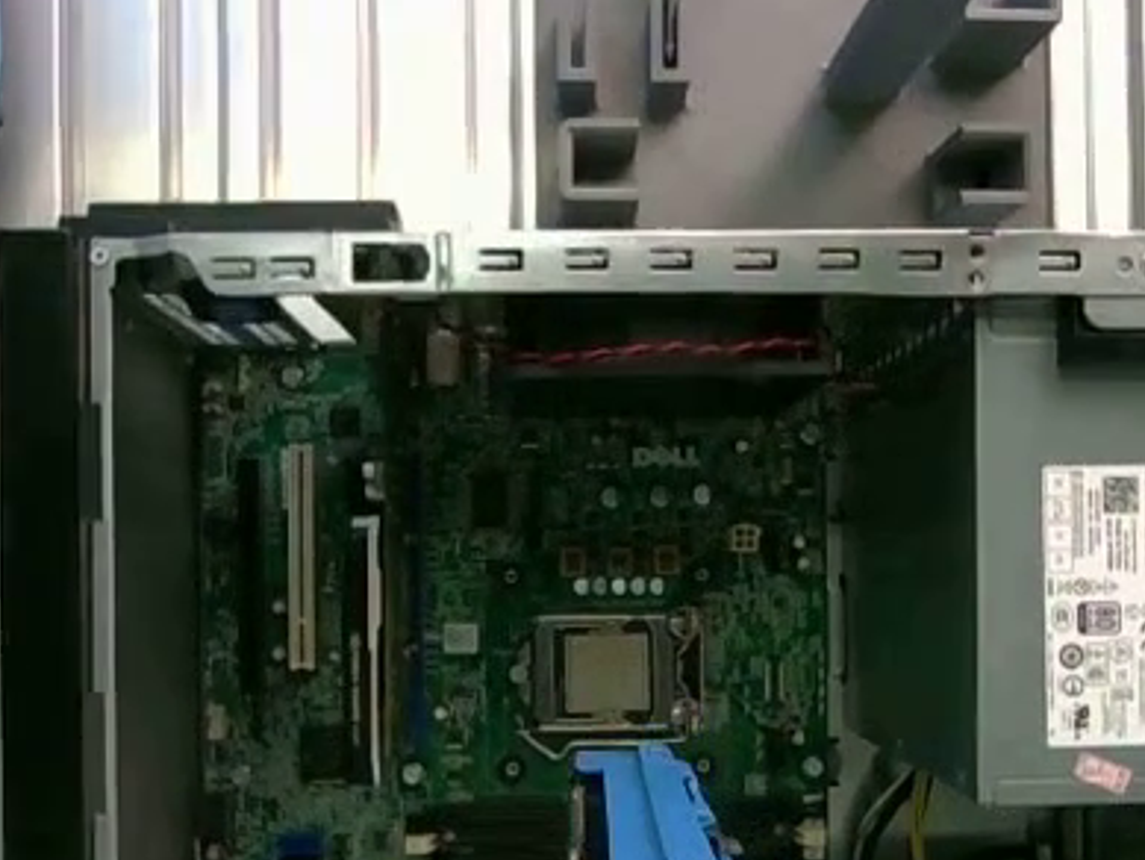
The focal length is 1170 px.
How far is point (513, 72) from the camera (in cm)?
47.0
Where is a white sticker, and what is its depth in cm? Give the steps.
Position in the image: (1117, 519)
Edges: (1117, 465), (1122, 742)
Span in the image = sqrt((1122 - 1117)^2 + (742 - 465)^2) = 277 px
Physical span: about 7.6 cm
Distance from the camera = focal length * physical span / span in the image = 1170 * 7.6 / 277 = 32.1 cm
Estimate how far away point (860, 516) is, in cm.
44.8
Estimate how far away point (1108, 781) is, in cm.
32.0
